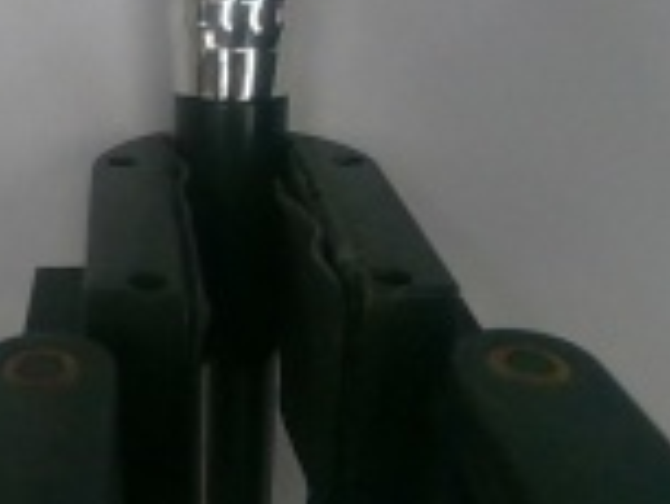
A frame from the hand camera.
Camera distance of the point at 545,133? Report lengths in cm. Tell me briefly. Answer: I'd say 11.4 centimetres.
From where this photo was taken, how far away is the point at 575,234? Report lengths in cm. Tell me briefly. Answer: I'd estimate 11.8 centimetres.
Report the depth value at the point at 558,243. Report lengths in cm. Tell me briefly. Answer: 11.8 centimetres, roughly.
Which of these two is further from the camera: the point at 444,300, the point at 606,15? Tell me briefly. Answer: That's the point at 606,15.
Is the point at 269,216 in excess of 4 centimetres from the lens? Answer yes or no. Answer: yes
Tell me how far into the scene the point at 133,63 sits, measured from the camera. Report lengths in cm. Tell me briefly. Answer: Roughly 10.1 centimetres.
